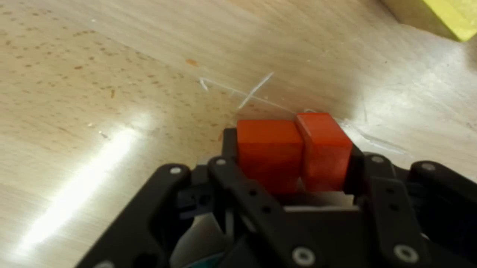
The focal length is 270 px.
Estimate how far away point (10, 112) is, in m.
0.166
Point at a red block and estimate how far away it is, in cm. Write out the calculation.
Pixel: (269, 138)
Endpoints: (238, 156), (301, 156)
Size in pixels = 301 - 238 = 63 px
Actual size ≈ 3.2 cm
Depth = focal length × actual size / size in pixels = 270 × 3.2 / 63 = 13.7 cm
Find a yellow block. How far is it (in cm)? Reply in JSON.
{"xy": [444, 17], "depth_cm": 10.2}
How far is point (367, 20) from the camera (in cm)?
13.6
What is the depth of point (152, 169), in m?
0.183
